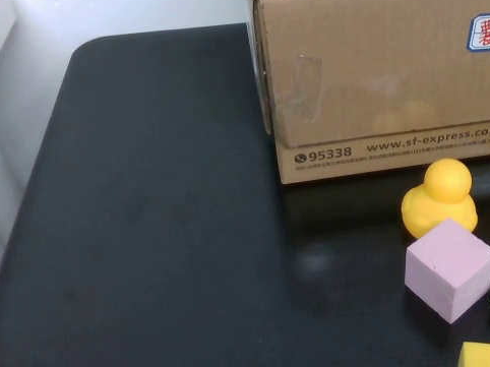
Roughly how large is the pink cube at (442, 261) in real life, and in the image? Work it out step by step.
True size ≈ 4.9 cm
Edge pixels: (418, 240), (482, 296)
Apparent size = √((482 − 418)² + (296 − 240)²) = 85 px
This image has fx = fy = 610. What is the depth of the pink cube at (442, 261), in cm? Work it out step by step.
Depth = focal length × true size ÷ apparent size = 610 × 4.9 ÷ 85 = 35.2 cm
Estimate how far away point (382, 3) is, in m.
0.346
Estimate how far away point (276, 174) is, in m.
0.455
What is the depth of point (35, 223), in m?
0.433
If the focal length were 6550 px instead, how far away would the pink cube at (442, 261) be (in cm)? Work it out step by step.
Depth = focal length × true size ÷ apparent size = 6550 × 4.9 ÷ 85 = 377.6 cm
